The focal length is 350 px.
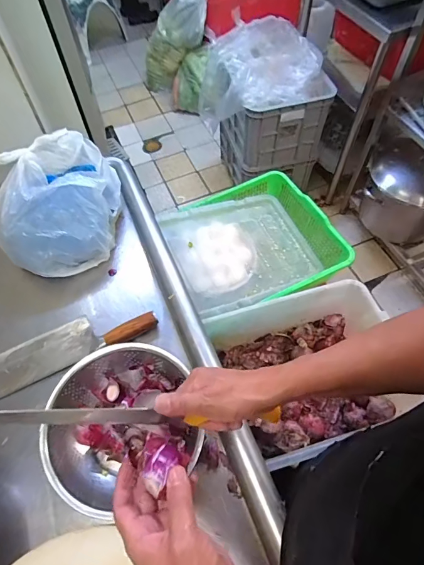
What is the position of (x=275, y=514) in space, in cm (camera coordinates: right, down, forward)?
(8.6, 31.6, 47.9)

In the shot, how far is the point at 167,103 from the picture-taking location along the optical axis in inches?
100.96

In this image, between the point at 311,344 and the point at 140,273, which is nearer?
the point at 140,273

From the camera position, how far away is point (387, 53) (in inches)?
52.60

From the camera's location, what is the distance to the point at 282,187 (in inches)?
41.16

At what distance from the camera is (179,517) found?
0.294 metres

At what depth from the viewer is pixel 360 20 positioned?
1.304 m

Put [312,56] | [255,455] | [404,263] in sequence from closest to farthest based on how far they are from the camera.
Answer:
1. [255,455]
2. [312,56]
3. [404,263]

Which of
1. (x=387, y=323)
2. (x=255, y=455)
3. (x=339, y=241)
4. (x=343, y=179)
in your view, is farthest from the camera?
(x=343, y=179)

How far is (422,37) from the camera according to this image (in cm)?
127.5

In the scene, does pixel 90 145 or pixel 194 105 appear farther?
pixel 194 105

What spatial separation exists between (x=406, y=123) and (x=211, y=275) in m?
1.030

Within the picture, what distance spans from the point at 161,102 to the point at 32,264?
2282 mm

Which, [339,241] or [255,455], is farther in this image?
[339,241]

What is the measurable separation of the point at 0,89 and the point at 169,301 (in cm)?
53.8

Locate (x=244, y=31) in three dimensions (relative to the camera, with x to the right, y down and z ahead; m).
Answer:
(0.143, -1.106, 1.591)

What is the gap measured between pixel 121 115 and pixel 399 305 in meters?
2.159

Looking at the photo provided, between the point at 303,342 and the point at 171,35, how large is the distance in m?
2.261

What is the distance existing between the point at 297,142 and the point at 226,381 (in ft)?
4.780

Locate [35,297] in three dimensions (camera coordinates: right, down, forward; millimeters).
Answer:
(-355, 31, 697)

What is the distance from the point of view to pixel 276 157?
1.649 meters

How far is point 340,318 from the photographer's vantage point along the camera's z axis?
0.882 m

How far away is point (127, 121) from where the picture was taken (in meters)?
2.488
